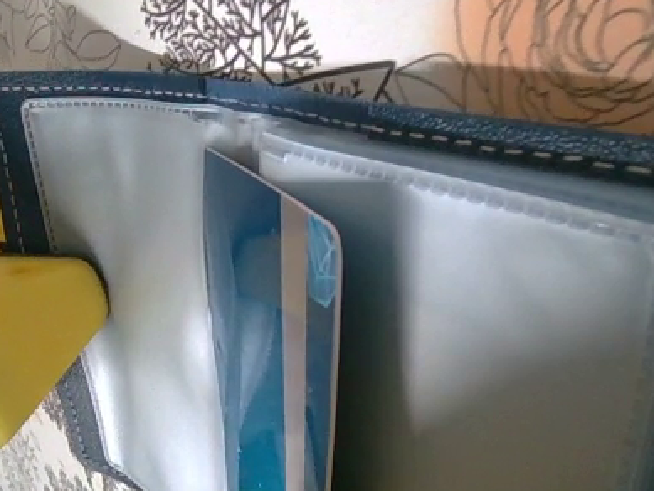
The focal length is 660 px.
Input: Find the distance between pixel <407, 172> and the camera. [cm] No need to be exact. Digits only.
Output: 8
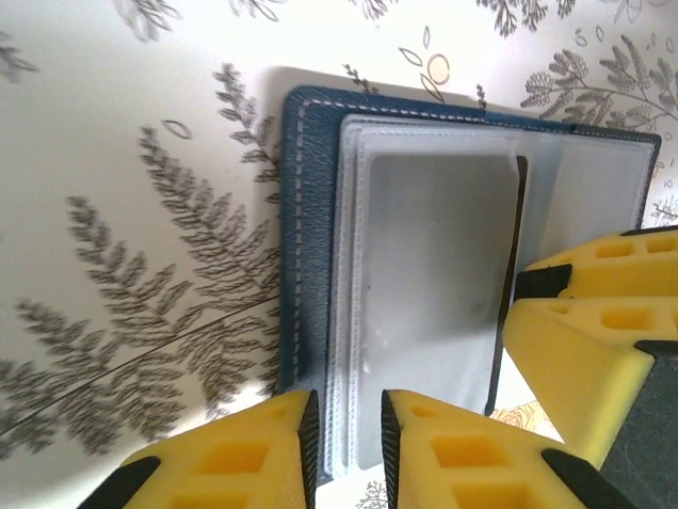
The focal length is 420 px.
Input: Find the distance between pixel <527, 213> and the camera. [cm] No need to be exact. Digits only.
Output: 14
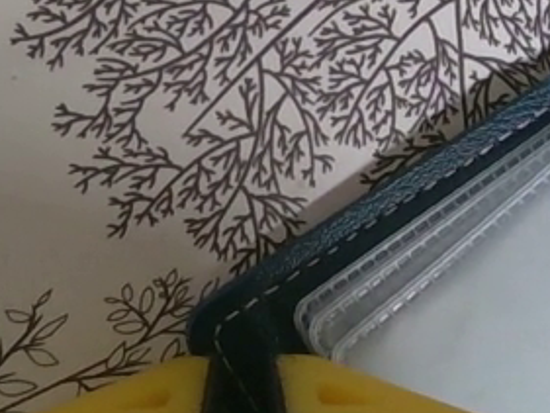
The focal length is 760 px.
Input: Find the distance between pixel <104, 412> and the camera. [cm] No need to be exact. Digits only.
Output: 8
